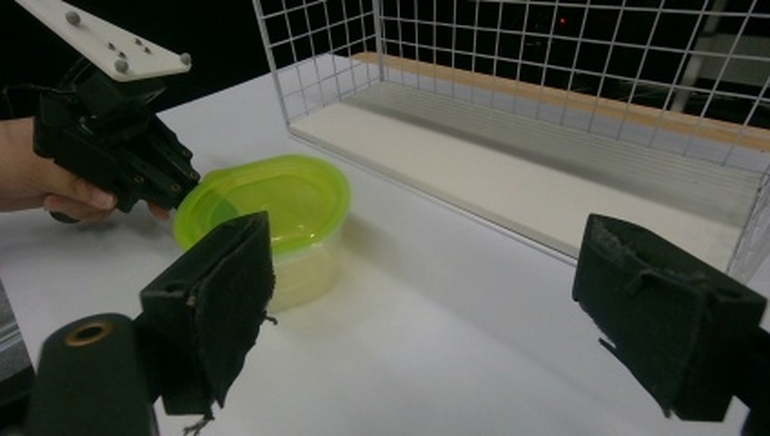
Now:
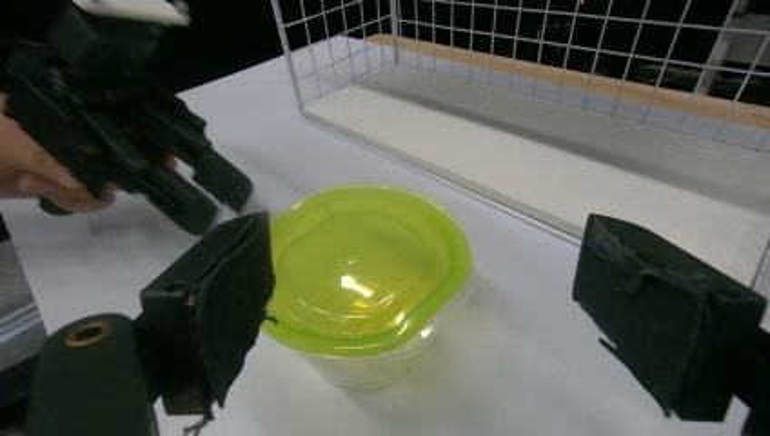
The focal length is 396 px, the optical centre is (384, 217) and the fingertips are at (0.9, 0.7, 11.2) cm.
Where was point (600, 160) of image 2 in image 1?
[577, 175]
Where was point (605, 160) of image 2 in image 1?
[582, 175]
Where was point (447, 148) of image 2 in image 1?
[430, 163]
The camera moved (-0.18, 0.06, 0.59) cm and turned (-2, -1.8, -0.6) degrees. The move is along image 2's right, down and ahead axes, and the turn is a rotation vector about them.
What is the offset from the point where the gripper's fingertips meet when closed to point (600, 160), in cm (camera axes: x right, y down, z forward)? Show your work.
In image 1: (577, 175)
Lens distortion: small
Corrected for the turn = (577, 175) rotated by (2, 1.8, 0.6) degrees = (594, 162)
Parallax in x = 594 − 600 = -6 px, too small to triangulate
Estimated depth ≈ 30.3 cm
Right of the camera = (x − centre x) × depth ÷ focal length = (600 − 384) × 30.3 ÷ 396 = 16.5 cm
Down from the camera = (y − centre y) × depth ÷ focal length = (160 − 217) × 30.3 ÷ 396 = -4.4 cm
Offset = (right, down, depth) − fingertips = (16.5, -4.4, 30.3) − (0.9, 0.7, 11.2) = (15.6, -5.1, 19.1) cm
Would the fingertips close on that exact spot? no
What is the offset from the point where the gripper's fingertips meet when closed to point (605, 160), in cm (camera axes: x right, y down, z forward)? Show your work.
In image 1: (582, 175)
Lens distortion: small
Corrected for the turn = (582, 175) rotated by (2, 1.8, 0.6) degrees = (599, 162)
Parallax in x = 599 − 605 = -6 px, too small to triangulate
Estimated depth ≈ 30.2 cm
Right of the camera ≈ 17.0 cm
Down from the camera ≈ -4.4 cm
Offset = (right, down, depth) − fingertips = (17.0, -4.4, 30.2) − (0.9, 0.7, 11.2) = (16.1, -5.1, 19.0) cm
Would the fingertips close on that exact spot? no
